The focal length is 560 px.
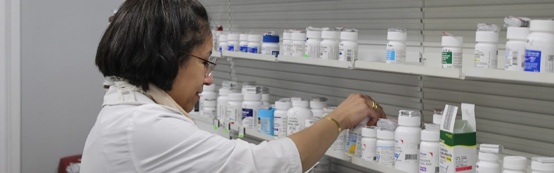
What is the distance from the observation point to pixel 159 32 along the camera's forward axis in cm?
171

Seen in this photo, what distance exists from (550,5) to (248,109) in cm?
155

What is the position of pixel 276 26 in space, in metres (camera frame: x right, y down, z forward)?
(0.00, -0.36, 3.38)

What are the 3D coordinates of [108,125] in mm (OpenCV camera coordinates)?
(-505, 116, 1668)

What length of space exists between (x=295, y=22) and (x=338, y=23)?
370 mm

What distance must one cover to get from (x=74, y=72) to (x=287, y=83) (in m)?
2.36

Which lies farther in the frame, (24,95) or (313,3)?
(24,95)

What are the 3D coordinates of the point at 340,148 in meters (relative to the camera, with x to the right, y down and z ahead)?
(0.27, 0.26, 2.38)

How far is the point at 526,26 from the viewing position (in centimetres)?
163

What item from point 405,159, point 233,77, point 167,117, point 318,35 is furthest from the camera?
point 233,77

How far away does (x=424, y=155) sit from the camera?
1938mm

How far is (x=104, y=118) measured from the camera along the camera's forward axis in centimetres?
170

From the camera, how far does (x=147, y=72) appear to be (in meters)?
1.72

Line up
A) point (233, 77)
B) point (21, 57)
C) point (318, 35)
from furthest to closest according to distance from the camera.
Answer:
1. point (21, 57)
2. point (233, 77)
3. point (318, 35)

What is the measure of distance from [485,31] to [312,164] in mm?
695

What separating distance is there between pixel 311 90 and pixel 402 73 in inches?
34.6

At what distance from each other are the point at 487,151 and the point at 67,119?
397 centimetres

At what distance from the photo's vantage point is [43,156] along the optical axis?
15.8ft

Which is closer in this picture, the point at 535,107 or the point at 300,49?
the point at 535,107

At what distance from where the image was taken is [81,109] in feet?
16.1

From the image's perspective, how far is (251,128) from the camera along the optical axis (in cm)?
292

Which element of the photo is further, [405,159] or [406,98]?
[406,98]

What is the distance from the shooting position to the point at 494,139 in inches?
87.8
